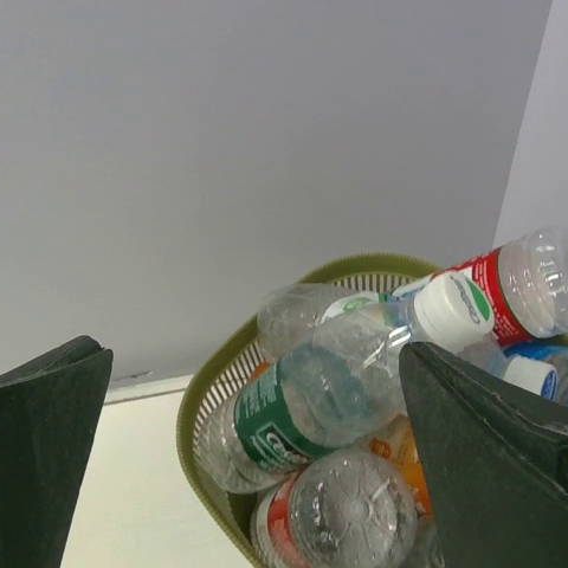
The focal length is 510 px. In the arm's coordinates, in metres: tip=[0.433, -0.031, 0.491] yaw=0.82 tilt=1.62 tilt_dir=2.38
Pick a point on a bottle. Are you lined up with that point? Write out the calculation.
Bottle: at (333, 520)
Where the gripper would land, going straight down: (305, 518)
Error right in the picture ≈ 0.014 m
Error up in the picture ≈ -0.003 m
Picture right, in the arm's axes = (cos(yaw), sin(yaw)) = (cos(0.82), sin(0.82)) = (0.682, 0.731)
Picture up, in the arm's axes = (-sin(yaw), cos(yaw)) = (-0.731, 0.682)
Move = error right × picture right + error up × picture up = 0.014 × (0.682, 0.731) + (-0.003) × (-0.731, 0.682) = (0.012, 0.008) m
New position = tip + move = (0.433, -0.031) + (0.012, 0.008) = (0.445, -0.023) m
Distance to move = √(0.012² + 0.008²) = 0.014 m
Lined up (within 0.02 m)? 0.014 < 0.02, so yes
